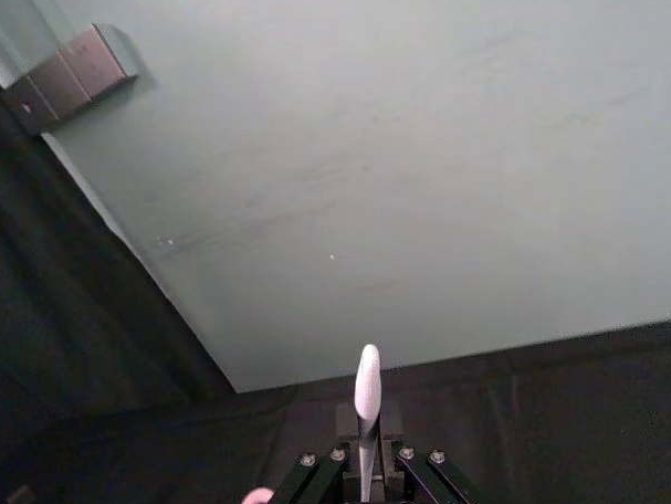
Taking depth into account, what's the distance between the spot at (516, 235) and the spot at (531, 450)?
Answer: 17.8 inches
Please report the distance between the lens and the spot at (662, 485).
Answer: 12.5 inches
Depth to the spot at (254, 374), please.
Answer: 42.9 inches
What's the range from the camera to the spot at (203, 71)?
Answer: 29.0 inches
Tell me how far into the scene the spot at (500, 6) sits, measured from the camera.
Answer: 23.6 inches
